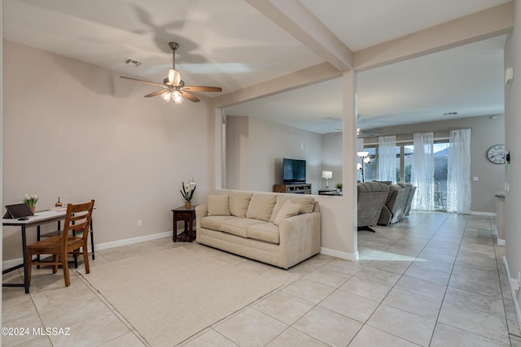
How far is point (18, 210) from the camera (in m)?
2.939
